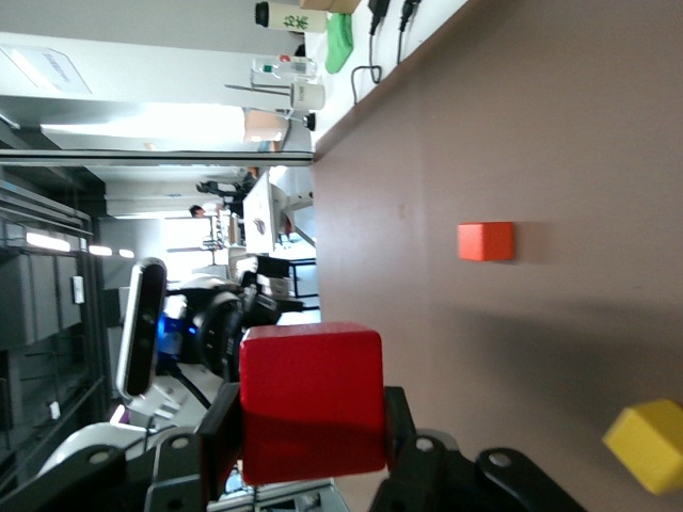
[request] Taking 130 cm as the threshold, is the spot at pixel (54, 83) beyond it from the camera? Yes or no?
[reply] Yes.
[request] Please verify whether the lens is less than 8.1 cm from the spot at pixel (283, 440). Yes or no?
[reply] No.
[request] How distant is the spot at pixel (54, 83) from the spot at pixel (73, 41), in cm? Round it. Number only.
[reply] 64
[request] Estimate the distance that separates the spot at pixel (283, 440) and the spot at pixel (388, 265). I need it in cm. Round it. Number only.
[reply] 79
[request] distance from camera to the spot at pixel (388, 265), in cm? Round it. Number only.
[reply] 92
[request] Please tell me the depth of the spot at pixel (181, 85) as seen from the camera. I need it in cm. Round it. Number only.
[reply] 309
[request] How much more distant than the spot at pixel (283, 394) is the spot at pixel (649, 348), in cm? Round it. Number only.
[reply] 24
